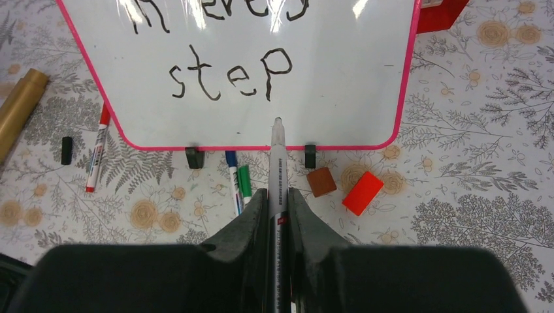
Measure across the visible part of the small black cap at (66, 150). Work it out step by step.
Real size ~ 4.1 cm
Edges: (66, 164), (67, 137)
Apparent size = sqrt((67 - 66)**2 + (164 - 137)**2) = 27 px
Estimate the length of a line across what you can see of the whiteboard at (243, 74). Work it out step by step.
Real size ~ 34.7 cm
Edges: (93, 74), (407, 74)
Apparent size = 407 - 93 = 314 px
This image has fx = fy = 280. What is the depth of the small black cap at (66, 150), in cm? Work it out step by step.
Distance from the camera = focal length * real size / apparent size = 280 * 4.1 / 27 = 42.5 cm
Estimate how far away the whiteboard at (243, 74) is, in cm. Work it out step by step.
Distance from the camera = focal length * real size / apparent size = 280 * 34.7 / 314 = 30.9 cm
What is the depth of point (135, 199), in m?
0.393
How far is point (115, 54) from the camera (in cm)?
30.7
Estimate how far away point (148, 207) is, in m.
0.388
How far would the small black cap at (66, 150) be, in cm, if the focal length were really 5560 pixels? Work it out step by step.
Distance from the camera = focal length * real size / apparent size = 5560 * 4.1 / 27 = 844.3 cm
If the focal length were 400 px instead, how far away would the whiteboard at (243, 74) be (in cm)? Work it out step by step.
Distance from the camera = focal length * real size / apparent size = 400 * 34.7 / 314 = 44.2 cm
